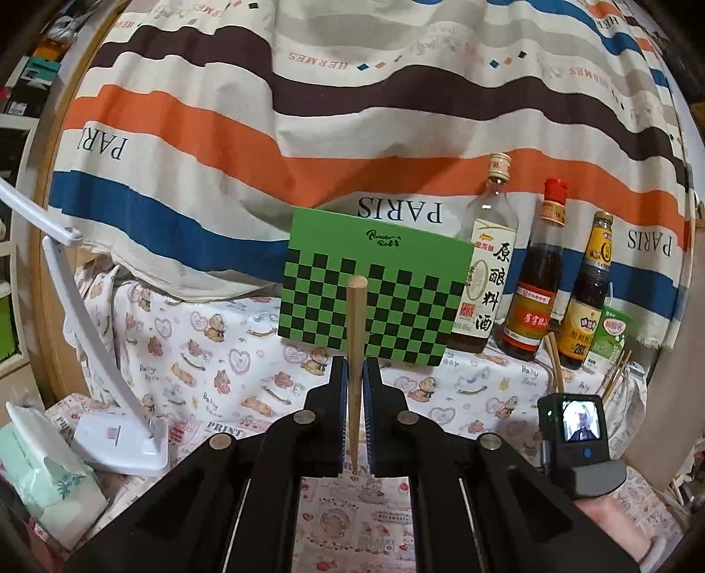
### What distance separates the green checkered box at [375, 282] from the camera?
~9.9 inches

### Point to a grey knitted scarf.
grey knitted scarf not found

